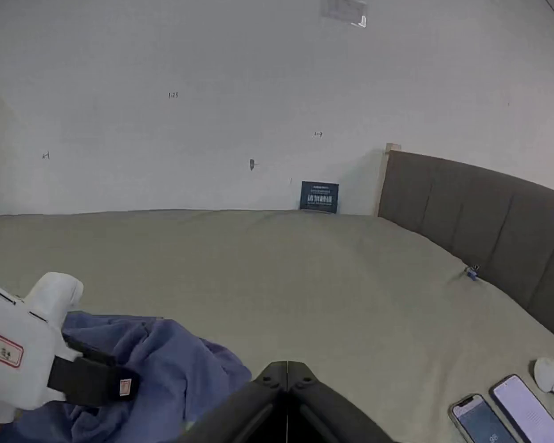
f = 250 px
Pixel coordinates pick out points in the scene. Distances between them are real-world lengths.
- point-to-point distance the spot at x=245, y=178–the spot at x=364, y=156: 55.1 centimeters
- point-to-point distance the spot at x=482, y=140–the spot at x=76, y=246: 202.3 centimeters
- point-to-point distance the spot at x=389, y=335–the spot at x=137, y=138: 108.0 centimeters
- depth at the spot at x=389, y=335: 34.6 centimeters
